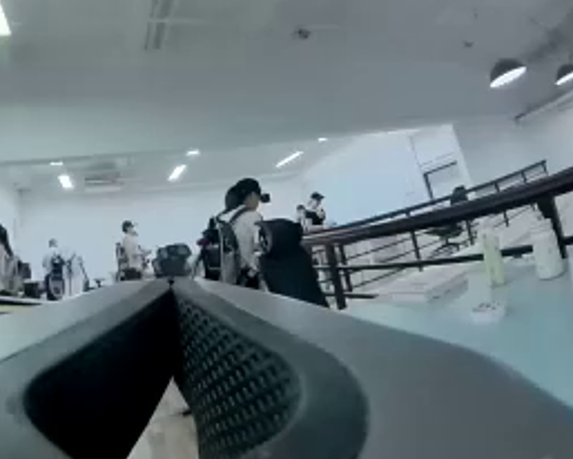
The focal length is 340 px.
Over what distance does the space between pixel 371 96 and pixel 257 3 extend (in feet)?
7.22

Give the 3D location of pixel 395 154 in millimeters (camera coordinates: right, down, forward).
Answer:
(1982, -1239, 6178)

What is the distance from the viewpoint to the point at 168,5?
268.1 cm

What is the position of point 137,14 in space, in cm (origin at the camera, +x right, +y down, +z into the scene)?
(-137.0, -203.9, 257.0)

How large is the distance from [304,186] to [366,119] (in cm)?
183.9

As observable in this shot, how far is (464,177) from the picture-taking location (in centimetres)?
592.0

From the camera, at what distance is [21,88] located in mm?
2575

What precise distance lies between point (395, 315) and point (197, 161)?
188.24 inches

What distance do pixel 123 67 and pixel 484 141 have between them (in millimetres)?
6371

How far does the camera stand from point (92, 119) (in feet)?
9.81

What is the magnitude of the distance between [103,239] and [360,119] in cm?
443.8

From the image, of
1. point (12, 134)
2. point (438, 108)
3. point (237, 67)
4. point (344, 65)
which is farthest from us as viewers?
point (438, 108)

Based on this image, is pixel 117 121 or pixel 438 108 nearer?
pixel 117 121

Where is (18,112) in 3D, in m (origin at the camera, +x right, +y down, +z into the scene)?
(-2.717, -1.054, 2.603)

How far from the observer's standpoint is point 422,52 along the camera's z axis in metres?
5.15

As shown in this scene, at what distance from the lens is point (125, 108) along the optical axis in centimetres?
314.7

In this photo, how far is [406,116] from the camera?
502.1 cm

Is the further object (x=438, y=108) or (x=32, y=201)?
(x=438, y=108)

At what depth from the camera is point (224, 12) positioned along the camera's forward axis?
3.19m

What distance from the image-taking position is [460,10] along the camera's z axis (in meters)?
4.28

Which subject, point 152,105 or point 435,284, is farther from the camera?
point 152,105

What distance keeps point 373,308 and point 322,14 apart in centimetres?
380.7

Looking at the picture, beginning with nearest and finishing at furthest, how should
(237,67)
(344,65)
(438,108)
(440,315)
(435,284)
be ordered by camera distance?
(440,315) < (435,284) < (237,67) < (344,65) < (438,108)
